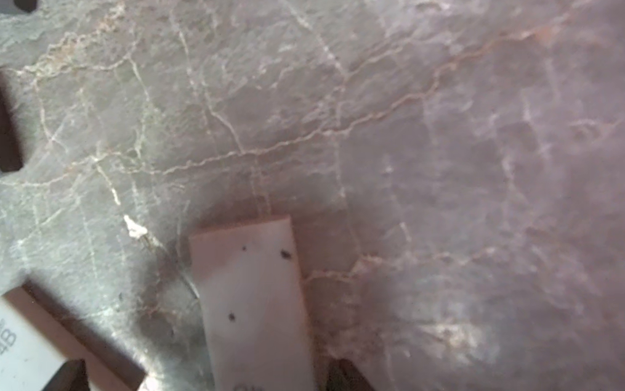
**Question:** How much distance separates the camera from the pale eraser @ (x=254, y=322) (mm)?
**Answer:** 103 millimeters

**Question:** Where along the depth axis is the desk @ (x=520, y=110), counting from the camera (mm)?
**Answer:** 107 millimeters

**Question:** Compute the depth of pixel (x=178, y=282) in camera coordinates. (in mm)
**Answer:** 108 millimeters

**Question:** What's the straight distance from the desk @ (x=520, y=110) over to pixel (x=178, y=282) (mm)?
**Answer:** 90 millimeters

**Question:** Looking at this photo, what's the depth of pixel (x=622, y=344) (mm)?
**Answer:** 113 millimeters

